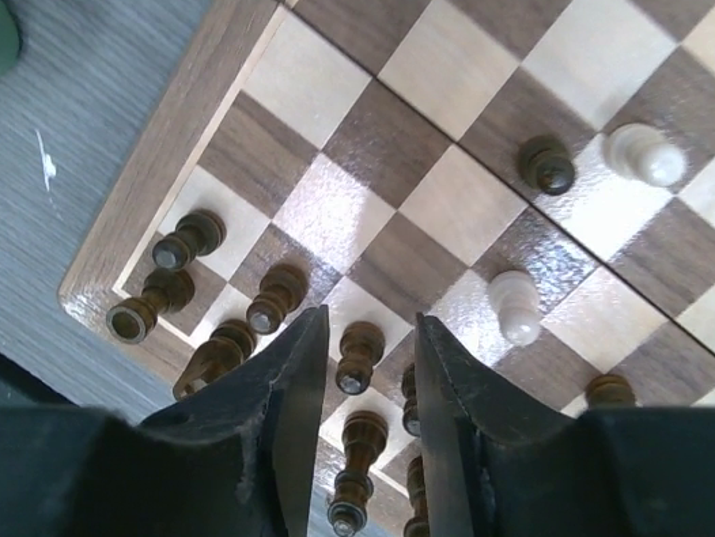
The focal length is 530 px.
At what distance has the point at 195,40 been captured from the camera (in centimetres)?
16.2

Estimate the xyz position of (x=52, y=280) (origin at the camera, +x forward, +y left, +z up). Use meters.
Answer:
(0.236, 0.133, -0.005)

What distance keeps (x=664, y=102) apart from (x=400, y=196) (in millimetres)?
80

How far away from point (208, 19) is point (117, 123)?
67 mm

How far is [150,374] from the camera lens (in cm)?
24.6

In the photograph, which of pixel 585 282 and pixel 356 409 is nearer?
pixel 585 282

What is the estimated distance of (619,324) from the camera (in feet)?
0.563

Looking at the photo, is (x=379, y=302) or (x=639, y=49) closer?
(x=639, y=49)

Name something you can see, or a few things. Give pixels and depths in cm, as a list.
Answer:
- dark pawn (356, 351): 17.9 cm
- board (173, 167): 17.8 cm
- cream pawn (515, 303): 15.6 cm

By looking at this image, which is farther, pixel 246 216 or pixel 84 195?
pixel 84 195

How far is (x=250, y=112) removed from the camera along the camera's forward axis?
16.6cm

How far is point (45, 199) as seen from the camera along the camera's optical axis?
221 millimetres

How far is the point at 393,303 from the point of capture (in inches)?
7.22

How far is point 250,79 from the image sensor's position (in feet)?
0.532

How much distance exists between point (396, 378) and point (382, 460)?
1.55 inches

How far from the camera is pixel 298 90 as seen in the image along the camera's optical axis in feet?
0.529

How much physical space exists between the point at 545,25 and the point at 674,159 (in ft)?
0.167

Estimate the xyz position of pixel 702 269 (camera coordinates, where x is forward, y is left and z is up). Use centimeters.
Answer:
(16.1, -10.7, 0.0)
